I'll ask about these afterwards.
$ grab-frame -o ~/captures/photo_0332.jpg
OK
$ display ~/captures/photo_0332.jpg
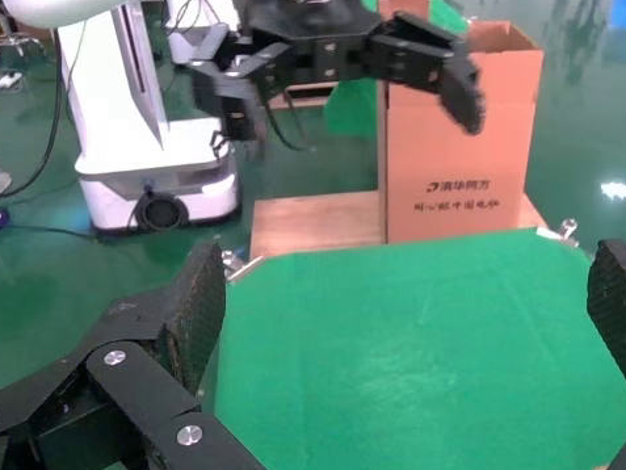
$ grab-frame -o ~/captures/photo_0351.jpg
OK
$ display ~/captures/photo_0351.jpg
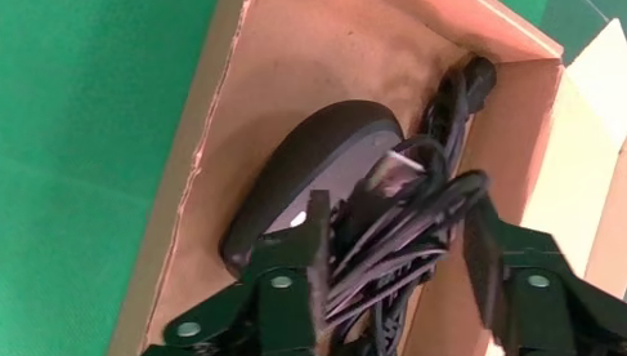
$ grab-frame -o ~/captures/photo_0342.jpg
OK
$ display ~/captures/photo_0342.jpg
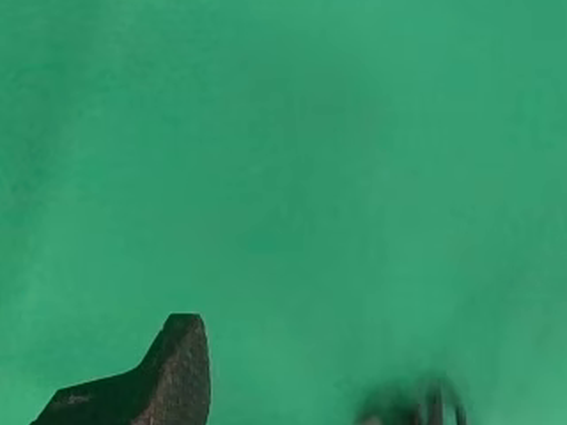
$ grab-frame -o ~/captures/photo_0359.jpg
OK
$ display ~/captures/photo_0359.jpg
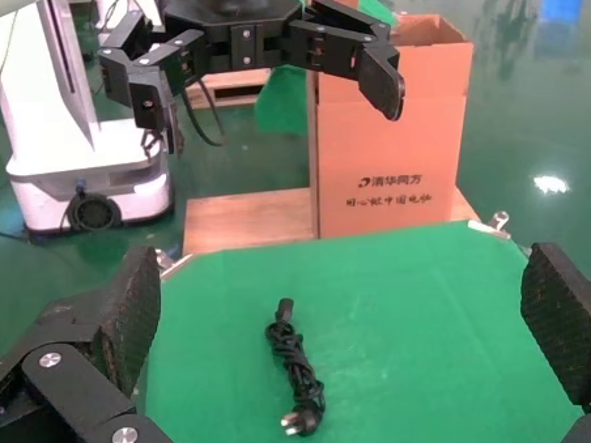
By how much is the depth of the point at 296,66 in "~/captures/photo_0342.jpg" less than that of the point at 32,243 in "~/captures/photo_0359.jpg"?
184.8 cm
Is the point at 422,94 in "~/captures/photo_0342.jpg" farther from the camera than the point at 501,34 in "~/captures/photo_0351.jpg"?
No
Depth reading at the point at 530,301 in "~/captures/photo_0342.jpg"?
22.4 cm
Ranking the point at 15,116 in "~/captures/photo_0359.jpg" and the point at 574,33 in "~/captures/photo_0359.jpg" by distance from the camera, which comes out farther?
The point at 574,33 in "~/captures/photo_0359.jpg"
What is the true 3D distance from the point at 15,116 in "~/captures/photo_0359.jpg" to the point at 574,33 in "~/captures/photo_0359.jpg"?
303.0 cm
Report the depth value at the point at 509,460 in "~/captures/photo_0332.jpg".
60.7 cm
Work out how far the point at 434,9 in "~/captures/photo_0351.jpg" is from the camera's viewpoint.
27.3 cm
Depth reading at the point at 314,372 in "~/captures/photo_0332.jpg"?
74.7 cm
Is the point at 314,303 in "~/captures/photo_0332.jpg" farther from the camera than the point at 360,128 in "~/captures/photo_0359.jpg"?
No
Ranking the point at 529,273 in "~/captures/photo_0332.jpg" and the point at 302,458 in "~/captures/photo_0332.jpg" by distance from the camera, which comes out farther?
The point at 529,273 in "~/captures/photo_0332.jpg"
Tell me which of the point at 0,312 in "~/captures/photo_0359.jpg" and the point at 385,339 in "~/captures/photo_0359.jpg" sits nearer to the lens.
The point at 385,339 in "~/captures/photo_0359.jpg"
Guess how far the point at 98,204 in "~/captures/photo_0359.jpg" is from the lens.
200.1 cm
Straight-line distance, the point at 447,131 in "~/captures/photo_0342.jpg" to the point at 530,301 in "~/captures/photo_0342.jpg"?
5.7 cm
